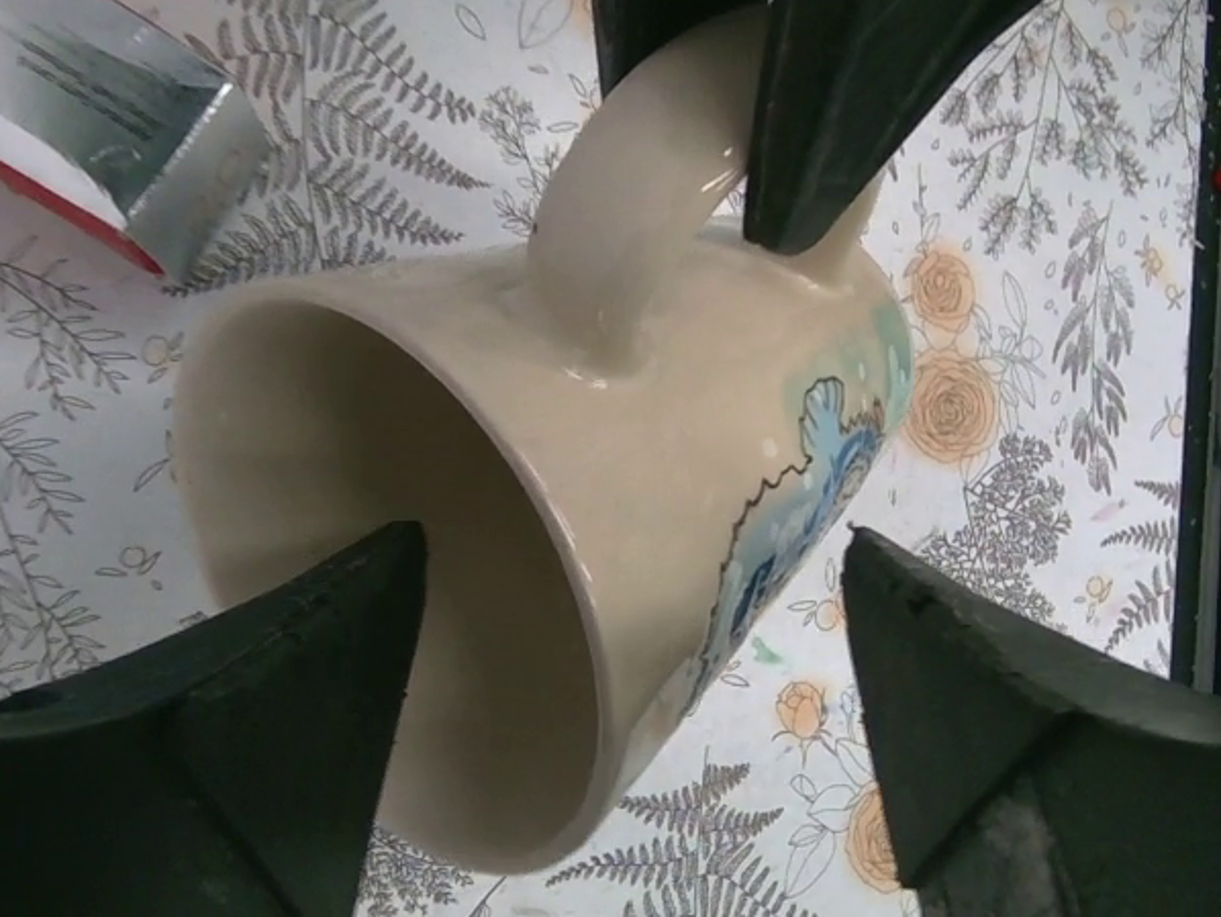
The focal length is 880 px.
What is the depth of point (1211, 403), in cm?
34.4
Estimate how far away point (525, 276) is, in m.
0.10
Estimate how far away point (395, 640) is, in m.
0.14
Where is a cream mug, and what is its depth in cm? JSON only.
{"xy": [609, 397], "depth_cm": 10.8}
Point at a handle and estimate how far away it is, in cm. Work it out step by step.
Position in the image: (646, 176)
Endpoints: (559, 331), (740, 11)
Apparent size = sqrt((740 - 559)^2 + (331 - 11)^2) = 368 px
Real size ≈ 4.2 cm
Depth = focal length * real size / apparent size = 880 * 4.2 / 368 = 10.0 cm
